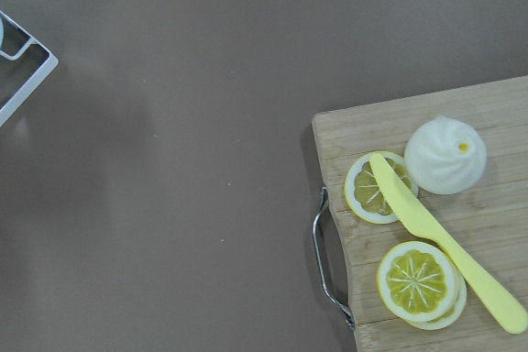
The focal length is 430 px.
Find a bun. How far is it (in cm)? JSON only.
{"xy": [445, 155], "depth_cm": 31.1}
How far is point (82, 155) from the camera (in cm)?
37.8
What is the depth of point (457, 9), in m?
0.382
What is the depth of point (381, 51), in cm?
37.9
